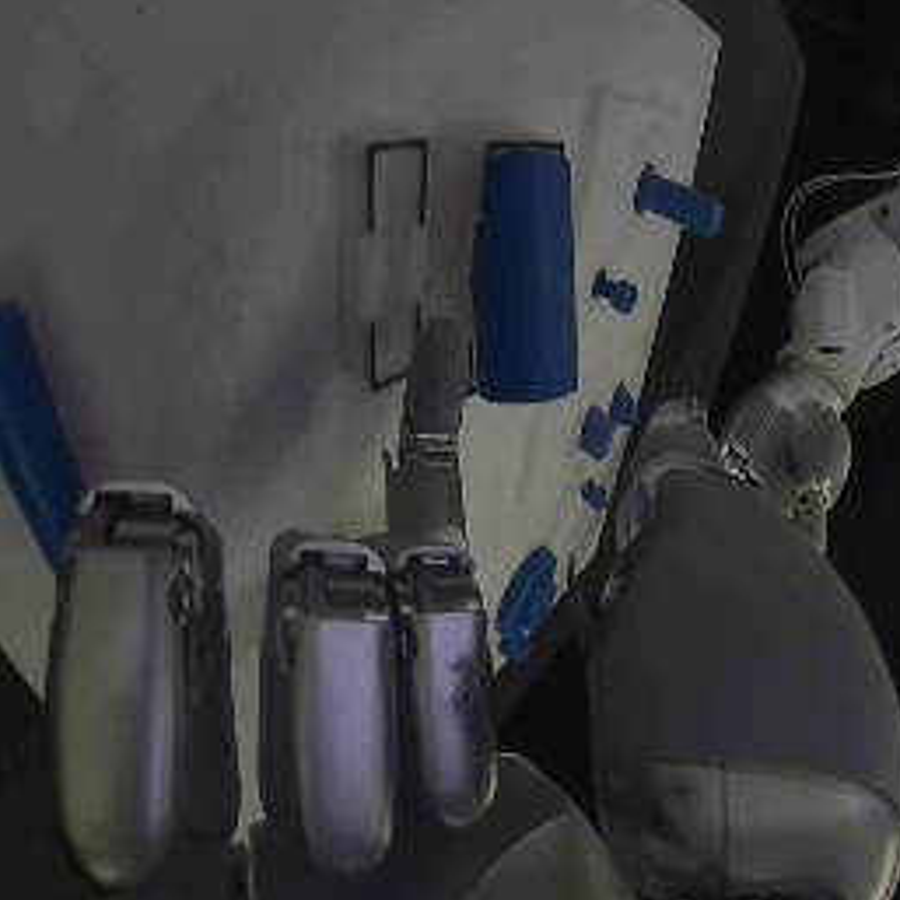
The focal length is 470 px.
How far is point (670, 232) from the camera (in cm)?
27.9
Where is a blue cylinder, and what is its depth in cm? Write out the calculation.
Pixel: (527, 246)
Edges: (474, 274), (572, 274)
Apparent size = 572 - 474 = 98 px
Real size: about 2.9 cm
Distance = focal length * real size / apparent size = 470 * 2.9 / 98 = 13.9 cm
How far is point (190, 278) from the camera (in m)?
0.091
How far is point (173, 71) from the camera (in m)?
0.068
